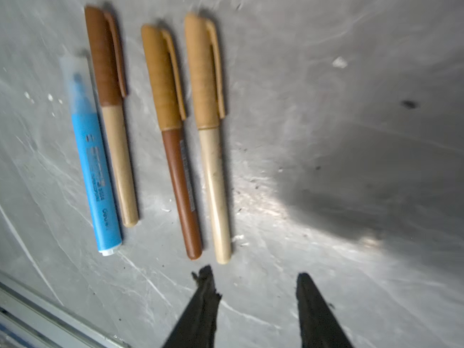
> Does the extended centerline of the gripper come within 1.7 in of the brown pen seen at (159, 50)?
No.
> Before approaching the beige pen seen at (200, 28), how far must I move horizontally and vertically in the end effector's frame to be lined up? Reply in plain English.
The sideways and vertical offset from the gripper's axis to the beige pen seen at (200, 28) is 2.8 cm left and 8.6 cm up.
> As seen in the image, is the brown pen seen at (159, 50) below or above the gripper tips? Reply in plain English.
The brown pen seen at (159, 50) appears above the gripper tips in the image.
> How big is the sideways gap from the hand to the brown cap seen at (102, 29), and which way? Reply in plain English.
The sideways correction needed to align the end effector with the brown cap seen at (102, 29) is 9.4 cm left.
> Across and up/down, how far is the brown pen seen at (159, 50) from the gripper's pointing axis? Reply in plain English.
Aligning the claw with the brown pen seen at (159, 50) in gripper coordinates takes 5.4 cm left and 7.5 cm up.
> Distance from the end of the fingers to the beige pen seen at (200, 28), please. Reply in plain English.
Right now, the beige pen seen at (200, 28) is 12.2 cm from the gripper tips.
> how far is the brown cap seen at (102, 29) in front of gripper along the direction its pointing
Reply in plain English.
Moving straight along its axis, the tool tip reaches the level of the brown cap seen at (102, 29) after 10.3 cm.
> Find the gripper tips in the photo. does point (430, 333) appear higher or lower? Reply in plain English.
Point (430, 333) is lower in the photo.
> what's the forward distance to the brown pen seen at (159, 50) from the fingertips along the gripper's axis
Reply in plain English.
The brown pen seen at (159, 50) lies ahead of the gripper tips, along the gripper axis, by 8.6 cm.
